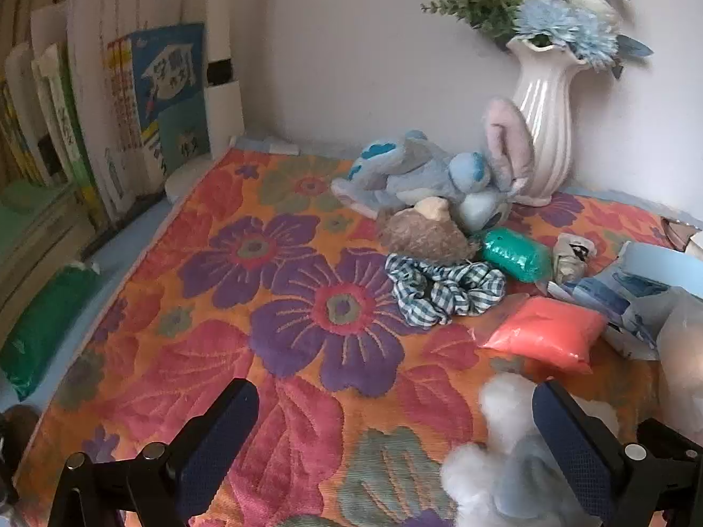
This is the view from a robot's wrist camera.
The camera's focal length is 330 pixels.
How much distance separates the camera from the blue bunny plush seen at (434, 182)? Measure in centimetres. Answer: 18.5 centimetres
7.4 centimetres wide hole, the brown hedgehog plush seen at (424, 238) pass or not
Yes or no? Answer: Yes
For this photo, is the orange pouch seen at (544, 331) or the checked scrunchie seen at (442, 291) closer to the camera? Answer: The orange pouch
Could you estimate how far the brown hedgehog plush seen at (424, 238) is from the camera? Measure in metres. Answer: 0.187 metres
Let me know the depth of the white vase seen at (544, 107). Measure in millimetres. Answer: 251 millimetres
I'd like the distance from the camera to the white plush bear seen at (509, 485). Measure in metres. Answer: 0.092 metres
